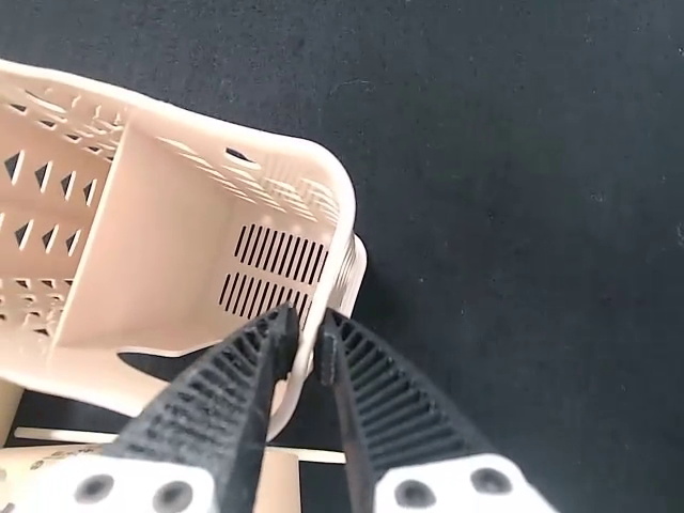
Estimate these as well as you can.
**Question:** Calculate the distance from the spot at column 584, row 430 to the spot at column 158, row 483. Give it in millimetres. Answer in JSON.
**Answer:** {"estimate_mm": 237}

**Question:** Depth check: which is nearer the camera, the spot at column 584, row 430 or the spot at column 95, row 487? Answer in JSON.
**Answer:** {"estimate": "spot at column 95, row 487"}

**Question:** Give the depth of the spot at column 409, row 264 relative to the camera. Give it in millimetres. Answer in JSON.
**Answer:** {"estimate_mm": 265}

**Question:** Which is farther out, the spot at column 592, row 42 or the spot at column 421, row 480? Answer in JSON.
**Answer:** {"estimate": "spot at column 592, row 42"}

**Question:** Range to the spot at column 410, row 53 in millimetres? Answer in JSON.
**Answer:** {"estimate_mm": 281}

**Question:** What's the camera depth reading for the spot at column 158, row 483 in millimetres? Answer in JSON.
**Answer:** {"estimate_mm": 78}

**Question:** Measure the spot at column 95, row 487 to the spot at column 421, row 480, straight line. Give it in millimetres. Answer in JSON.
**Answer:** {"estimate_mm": 52}

